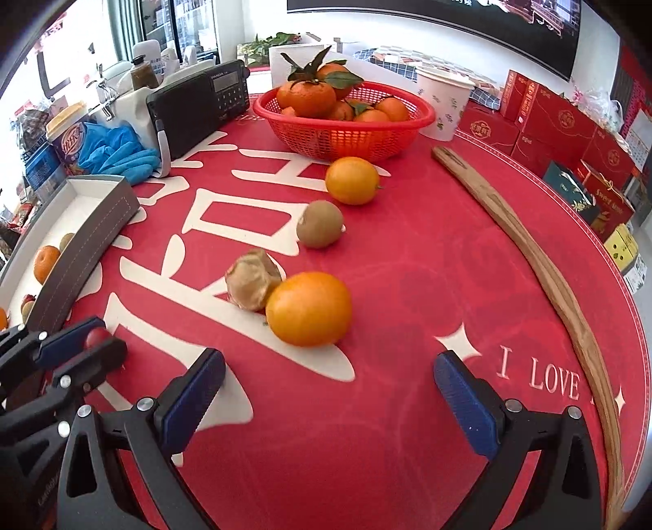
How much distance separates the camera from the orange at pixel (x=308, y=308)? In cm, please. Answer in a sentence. It's roughly 9.8cm from the lens.
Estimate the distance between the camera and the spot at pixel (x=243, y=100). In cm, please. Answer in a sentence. It's 27.7cm away.
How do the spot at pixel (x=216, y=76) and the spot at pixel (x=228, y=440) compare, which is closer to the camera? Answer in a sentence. The closer one is the spot at pixel (x=228, y=440).
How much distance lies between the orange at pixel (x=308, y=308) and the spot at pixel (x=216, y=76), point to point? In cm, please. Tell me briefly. approx 30.9cm
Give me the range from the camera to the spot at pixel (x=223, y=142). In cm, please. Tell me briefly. 23.9cm from the camera.
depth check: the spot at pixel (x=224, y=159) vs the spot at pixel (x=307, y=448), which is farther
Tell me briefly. Farther: the spot at pixel (x=224, y=159)
